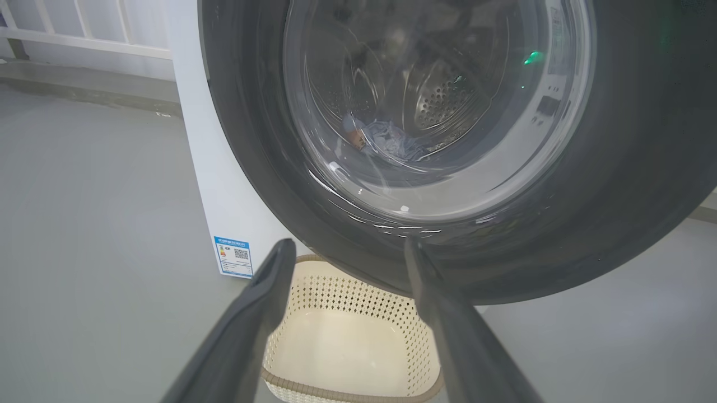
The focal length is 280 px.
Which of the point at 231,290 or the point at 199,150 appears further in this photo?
the point at 231,290

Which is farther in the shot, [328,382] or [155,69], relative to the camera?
[155,69]

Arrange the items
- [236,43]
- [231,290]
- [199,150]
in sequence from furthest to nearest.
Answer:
[231,290] → [199,150] → [236,43]

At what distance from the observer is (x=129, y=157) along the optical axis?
748mm

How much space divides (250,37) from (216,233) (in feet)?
1.063

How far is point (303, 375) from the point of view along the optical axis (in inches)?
17.35

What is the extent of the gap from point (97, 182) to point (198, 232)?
316 mm

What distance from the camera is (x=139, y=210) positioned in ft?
2.077

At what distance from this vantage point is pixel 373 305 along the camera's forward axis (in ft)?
1.724

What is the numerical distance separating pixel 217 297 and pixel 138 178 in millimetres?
429

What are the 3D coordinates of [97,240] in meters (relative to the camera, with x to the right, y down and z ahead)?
(-0.552, 0.097, 0.557)

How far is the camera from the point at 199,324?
18.39 inches

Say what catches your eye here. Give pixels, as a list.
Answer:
- clothes (386,140)

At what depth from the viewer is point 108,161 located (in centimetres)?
72.3

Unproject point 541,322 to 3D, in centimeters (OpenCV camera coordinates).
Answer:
(39.4, 27.7, 58.1)

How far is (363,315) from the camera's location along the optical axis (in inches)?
21.06

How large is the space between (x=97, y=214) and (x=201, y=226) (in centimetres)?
23.8

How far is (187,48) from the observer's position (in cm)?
31.1
